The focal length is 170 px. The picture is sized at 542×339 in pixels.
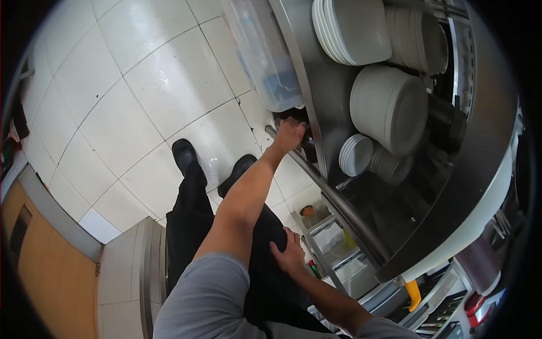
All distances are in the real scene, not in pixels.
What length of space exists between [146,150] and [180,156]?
0.18 m

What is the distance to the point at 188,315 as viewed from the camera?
0.439ft

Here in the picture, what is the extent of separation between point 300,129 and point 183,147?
0.57 meters

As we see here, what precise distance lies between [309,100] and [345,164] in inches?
7.19

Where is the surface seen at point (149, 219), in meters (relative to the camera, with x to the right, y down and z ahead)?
(-0.744, 0.291, 0.912)

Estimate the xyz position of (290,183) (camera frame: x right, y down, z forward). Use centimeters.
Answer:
(18.0, 6.8, 119.8)

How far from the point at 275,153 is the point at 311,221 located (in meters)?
1.20

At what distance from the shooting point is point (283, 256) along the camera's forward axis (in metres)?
0.50

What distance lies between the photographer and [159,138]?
2.337 feet

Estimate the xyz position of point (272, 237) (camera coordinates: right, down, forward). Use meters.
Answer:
(0.030, 0.238, 0.621)

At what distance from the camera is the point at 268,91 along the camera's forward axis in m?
0.38

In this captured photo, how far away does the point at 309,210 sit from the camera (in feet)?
4.50

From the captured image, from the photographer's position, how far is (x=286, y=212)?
1378 mm

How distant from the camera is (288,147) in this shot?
1.649 feet

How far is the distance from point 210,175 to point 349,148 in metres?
0.73

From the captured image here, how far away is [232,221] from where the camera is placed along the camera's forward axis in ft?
1.05

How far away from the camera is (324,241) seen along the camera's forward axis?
1241 millimetres
